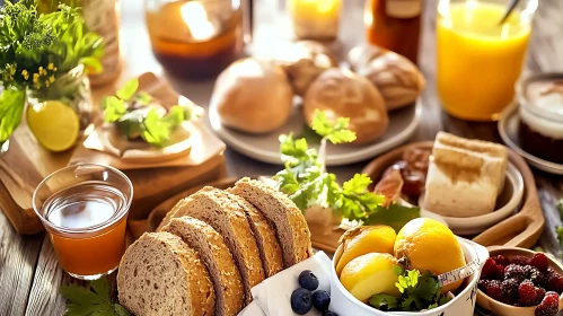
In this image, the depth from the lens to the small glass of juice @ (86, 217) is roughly 94.7 centimetres.
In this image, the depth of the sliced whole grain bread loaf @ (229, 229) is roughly 87.6 centimetres.
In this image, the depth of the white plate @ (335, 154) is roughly 110.6 centimetres.
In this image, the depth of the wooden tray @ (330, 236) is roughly 98.6 centimetres.
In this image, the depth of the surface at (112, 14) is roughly 113.7 centimetres.
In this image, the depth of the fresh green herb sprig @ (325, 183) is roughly 96.8 centimetres.
